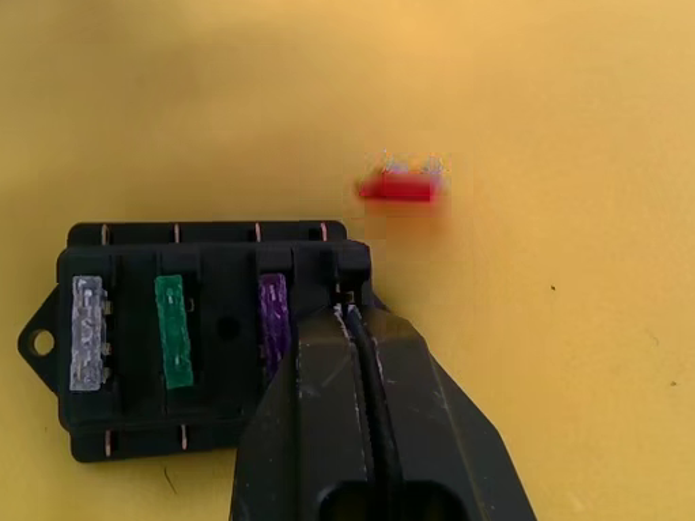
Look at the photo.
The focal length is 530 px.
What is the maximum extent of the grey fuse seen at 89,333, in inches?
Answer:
1.0 in.
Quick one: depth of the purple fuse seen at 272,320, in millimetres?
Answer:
115 mm.
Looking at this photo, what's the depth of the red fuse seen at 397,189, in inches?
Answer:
5.3 in.
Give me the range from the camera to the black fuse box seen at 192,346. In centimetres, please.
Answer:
11.4 cm.
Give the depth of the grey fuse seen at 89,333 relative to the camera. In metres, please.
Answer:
0.111 m.
